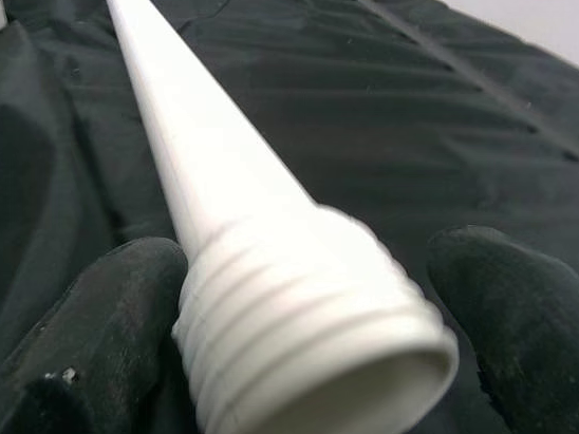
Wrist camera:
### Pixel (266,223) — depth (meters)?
approx. 0.080 m

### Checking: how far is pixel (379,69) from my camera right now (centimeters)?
approx. 24.8 cm

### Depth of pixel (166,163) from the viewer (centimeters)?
approx. 12.2 cm

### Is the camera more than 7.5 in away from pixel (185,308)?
no

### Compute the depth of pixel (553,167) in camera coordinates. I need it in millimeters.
approx. 186 mm

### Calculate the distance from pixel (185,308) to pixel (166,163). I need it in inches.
approx. 2.3 in

